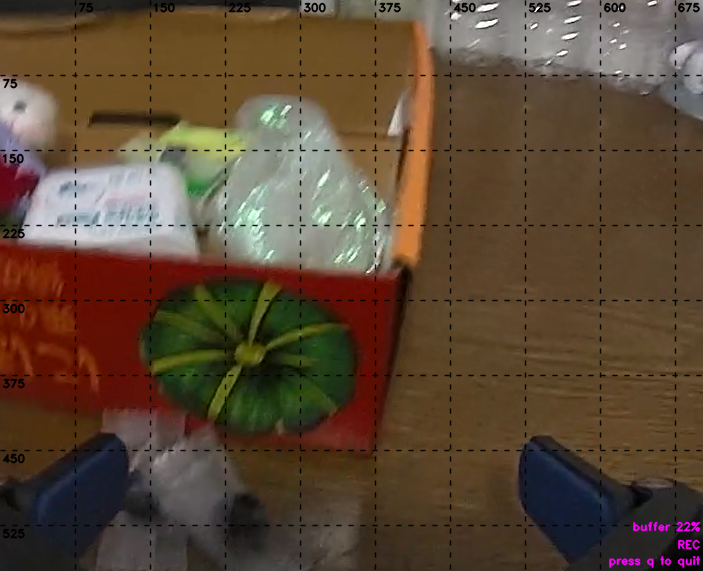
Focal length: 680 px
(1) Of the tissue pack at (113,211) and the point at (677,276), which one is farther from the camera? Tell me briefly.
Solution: The point at (677,276), I'd say.
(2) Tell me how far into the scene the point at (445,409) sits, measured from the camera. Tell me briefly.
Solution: Somewhere near 21.9 centimetres.
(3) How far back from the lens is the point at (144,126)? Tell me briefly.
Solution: Roughly 38.1 centimetres.
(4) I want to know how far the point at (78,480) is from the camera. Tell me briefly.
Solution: The depth is 10.8 centimetres.
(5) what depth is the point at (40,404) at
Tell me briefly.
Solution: It's roughly 20.4 centimetres from the lens.
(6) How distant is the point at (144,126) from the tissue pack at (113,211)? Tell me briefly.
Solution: It's about 17.9 centimetres.
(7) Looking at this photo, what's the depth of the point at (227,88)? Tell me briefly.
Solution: About 36.6 centimetres from the camera.
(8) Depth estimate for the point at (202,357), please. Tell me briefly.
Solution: About 17.7 centimetres.
